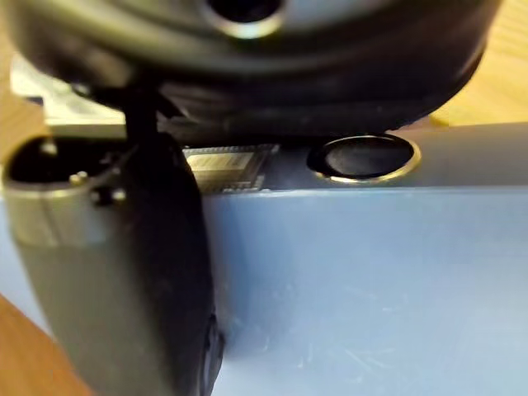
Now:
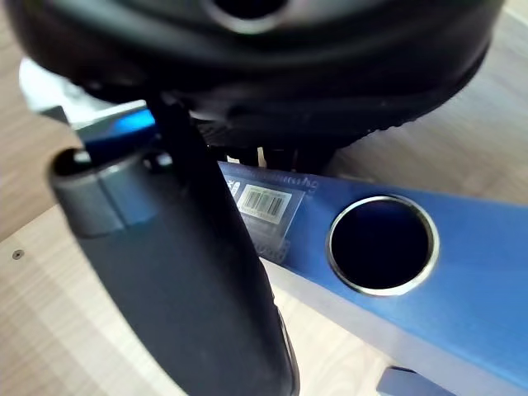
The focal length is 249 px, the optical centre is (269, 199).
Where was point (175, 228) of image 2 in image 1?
moved
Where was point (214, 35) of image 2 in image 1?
on the gripper
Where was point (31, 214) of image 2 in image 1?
hidden
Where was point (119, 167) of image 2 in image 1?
moved
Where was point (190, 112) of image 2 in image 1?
on the gripper
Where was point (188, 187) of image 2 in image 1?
on the gripper
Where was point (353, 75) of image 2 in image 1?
on the gripper
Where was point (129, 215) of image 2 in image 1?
moved
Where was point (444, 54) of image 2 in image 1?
on the gripper
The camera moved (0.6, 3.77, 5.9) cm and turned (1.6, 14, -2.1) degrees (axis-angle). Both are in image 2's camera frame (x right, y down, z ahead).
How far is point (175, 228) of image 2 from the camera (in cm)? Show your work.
In image 1: it moved, so can't triangulate
Depth by eye ≈ 4.9 cm
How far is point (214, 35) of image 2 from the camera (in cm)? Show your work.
In image 1: it moves with the camera, so can't triangulate
Depth by eye ≈ 4.2 cm
